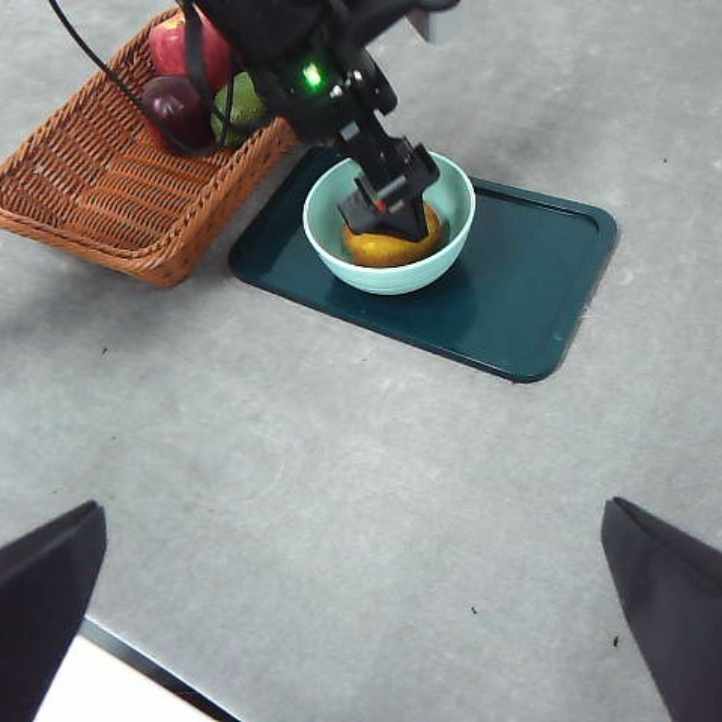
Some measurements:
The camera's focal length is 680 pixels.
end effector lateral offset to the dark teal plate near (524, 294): Right by 0.12m
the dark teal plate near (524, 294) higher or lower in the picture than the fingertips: Higher
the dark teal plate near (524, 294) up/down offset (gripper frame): Down by 0.06m
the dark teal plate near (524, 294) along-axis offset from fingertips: 0.36m
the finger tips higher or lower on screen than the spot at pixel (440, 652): Higher
